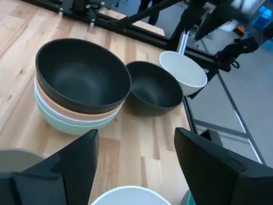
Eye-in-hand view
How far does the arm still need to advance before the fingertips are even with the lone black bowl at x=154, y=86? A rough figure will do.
37 cm forward.

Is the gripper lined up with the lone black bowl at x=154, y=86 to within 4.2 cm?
No.

